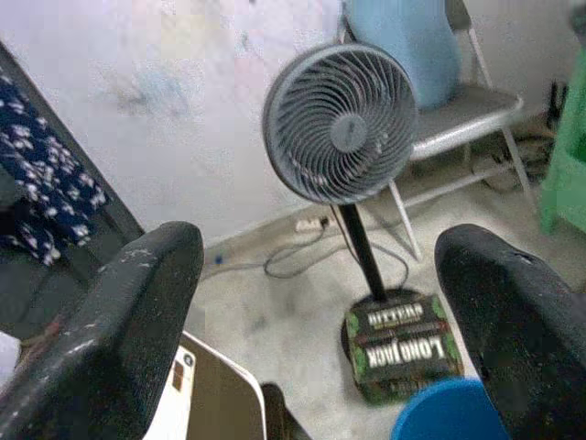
is point 121,21 nearer to camera compared to point 100,274
(yes/no) Answer: no
So how far away from us is point 375,370 in this picture in centimetres? Answer: I'd estimate 82.4 centimetres.
Do you think point 29,150 or point 525,258 is closer to the camera? Answer: Closer: point 525,258
I need the actual distance from point 83,161 to point 29,150, not the on-screen one. I need it in centimetres. Answer: That's roughly 29.9 centimetres.
From where this photo was taken, how far away is point 83,161 in centimetres? Answer: Depth: 120.4 centimetres.
Estimate how far from the lens point 301,16 is. I need it in centimetres. Answer: Somewhere near 119.4 centimetres.
